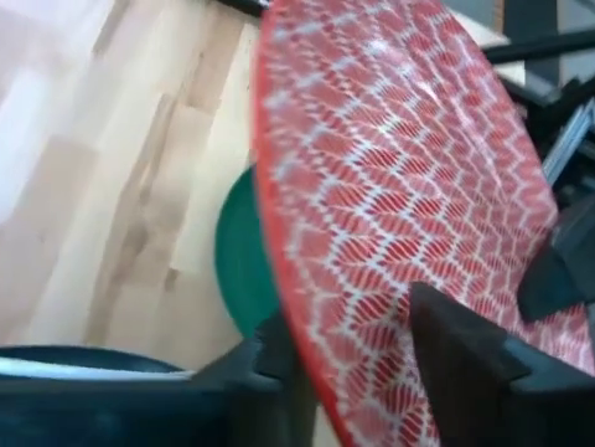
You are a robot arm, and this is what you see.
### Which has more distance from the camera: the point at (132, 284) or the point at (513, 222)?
the point at (132, 284)

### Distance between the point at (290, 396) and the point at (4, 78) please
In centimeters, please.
45.5cm

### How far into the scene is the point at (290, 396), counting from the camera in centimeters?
6.0cm

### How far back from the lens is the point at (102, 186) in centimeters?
39.0cm

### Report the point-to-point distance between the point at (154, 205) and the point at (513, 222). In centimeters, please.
32.2cm

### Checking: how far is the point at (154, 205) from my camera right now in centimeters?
39.9cm

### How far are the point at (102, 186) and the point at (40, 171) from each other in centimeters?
5.1cm

